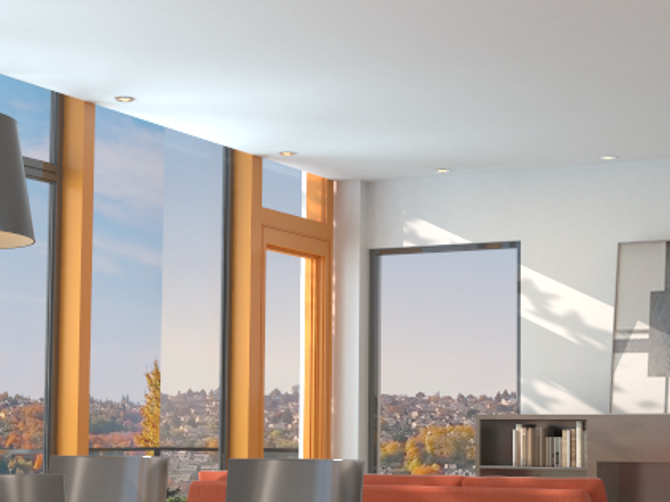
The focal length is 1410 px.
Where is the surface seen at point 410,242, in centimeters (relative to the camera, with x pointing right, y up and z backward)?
(64, 7, -1183)

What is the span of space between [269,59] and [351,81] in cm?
67

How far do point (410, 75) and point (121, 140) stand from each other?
95.6 inches

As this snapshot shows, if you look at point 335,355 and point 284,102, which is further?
point 335,355

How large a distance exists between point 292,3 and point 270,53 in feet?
3.10

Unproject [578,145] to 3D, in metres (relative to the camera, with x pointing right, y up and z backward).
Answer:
(1.80, 0.78, -10.36)

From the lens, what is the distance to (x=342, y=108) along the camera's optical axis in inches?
368

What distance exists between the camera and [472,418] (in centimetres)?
1144

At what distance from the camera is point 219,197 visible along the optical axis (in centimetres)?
1090

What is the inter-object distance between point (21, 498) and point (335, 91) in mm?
6179

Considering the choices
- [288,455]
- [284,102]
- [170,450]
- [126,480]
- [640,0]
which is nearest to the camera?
[126,480]

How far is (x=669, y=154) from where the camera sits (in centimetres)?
1064

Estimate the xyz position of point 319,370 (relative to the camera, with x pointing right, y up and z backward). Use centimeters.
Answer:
(-12, -100, -1176)

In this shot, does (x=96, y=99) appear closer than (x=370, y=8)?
No

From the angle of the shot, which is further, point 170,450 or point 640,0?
point 170,450

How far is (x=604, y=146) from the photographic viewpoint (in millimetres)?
10398

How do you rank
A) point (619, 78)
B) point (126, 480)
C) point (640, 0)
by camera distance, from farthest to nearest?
point (619, 78) → point (640, 0) → point (126, 480)

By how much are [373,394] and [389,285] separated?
0.94 m

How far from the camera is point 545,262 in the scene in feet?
36.8

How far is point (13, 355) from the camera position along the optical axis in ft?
29.0

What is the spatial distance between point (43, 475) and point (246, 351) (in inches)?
310

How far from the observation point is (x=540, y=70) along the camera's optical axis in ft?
27.0

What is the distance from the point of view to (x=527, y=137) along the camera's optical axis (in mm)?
10123
